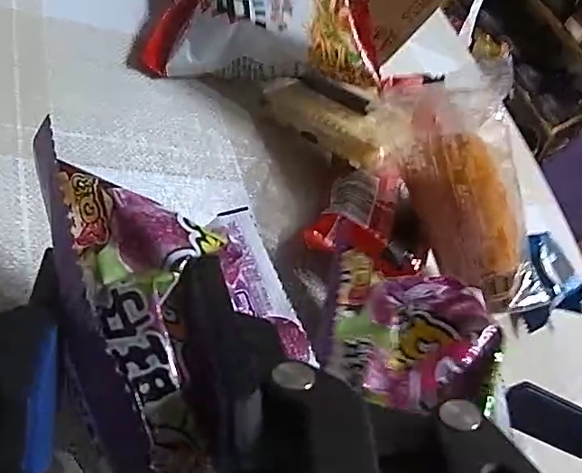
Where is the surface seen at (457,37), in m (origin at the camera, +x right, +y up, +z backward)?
(0.181, 0.193, -0.537)

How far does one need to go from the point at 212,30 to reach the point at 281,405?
6.66 inches

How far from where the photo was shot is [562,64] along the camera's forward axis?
1.762 meters

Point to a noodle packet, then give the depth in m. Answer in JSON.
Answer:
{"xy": [266, 12], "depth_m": 0.211}

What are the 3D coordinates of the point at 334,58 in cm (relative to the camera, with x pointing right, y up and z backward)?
(2.0, 7.1, -22.0)

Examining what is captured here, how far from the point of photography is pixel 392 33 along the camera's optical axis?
1.079 feet

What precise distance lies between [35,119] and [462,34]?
1.210m

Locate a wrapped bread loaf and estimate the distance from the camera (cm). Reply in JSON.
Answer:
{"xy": [465, 192], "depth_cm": 20.8}

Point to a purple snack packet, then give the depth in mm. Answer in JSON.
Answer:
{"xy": [122, 337], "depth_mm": 100}

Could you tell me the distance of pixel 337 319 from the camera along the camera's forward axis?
172mm

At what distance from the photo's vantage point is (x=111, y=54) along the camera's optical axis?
21.0cm

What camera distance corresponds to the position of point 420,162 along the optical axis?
0.701 feet

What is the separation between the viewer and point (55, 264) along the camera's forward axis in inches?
4.07

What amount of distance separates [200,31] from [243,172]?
6.0cm

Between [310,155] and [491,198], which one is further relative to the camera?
[310,155]

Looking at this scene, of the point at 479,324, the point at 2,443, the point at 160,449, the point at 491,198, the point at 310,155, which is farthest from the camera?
the point at 310,155

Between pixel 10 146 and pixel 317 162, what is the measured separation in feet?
0.459

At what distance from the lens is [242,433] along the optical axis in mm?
80

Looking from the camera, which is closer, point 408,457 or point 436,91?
point 408,457

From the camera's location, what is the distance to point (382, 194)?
219mm
